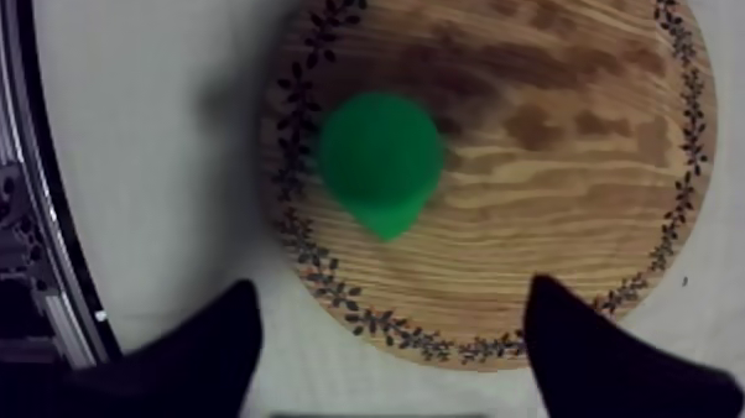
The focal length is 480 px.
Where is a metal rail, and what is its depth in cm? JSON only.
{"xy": [20, 200], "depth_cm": 23.2}
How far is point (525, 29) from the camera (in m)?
0.262
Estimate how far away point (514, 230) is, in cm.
29.7
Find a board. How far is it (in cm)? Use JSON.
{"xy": [566, 176], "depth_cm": 29.2}
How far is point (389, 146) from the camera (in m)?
0.214
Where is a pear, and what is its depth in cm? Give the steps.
Pixel: (383, 161)
Opposite edges: (333, 111), (427, 199)
Size in the image = sqrt((427 - 333)**2 + (199 - 111)**2) = 129 px
Actual size ~ 6.0 cm
Distance = focal length * actual size / size in the image = 480 * 6.0 / 129 = 22.3 cm
